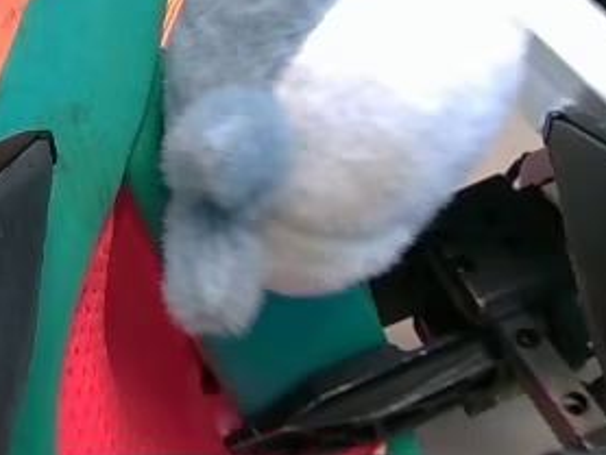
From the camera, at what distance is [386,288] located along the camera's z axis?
25.8cm

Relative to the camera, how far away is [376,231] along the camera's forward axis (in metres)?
0.153

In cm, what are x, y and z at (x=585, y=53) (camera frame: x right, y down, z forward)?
(6.0, -3.7, 18.4)

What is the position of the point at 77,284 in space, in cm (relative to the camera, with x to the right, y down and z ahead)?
(-3.8, 1.0, 14.6)

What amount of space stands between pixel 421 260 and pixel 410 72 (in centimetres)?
10.8

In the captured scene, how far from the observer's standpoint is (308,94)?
139 mm

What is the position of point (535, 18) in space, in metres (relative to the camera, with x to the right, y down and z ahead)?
(0.051, -0.046, 0.189)

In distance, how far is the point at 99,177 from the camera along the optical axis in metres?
0.151

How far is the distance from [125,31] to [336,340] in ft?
0.320

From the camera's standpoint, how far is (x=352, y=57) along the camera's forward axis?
140mm

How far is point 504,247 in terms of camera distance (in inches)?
9.23

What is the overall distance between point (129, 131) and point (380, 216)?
0.161 ft

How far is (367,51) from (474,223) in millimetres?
110

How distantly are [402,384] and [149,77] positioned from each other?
4.20 inches

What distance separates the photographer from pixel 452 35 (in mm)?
145

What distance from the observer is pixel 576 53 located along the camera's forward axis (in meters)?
0.185

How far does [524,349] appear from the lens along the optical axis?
0.226 metres
